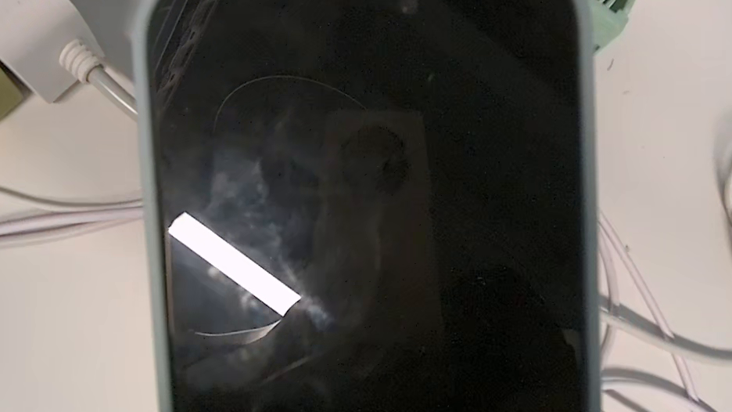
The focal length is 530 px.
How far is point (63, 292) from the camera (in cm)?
20.9
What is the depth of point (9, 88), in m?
0.21
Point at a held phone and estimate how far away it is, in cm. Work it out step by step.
Pixel: (372, 250)
Edge pixels: (153, 307), (595, 275)
Apparent size = √((595 − 153)² + (307 − 275)²) = 443 px
Real size ≈ 6.7 cm
Distance = focal length × real size / apparent size = 530 × 6.7 / 443 = 8.0 cm
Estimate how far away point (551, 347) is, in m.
0.08
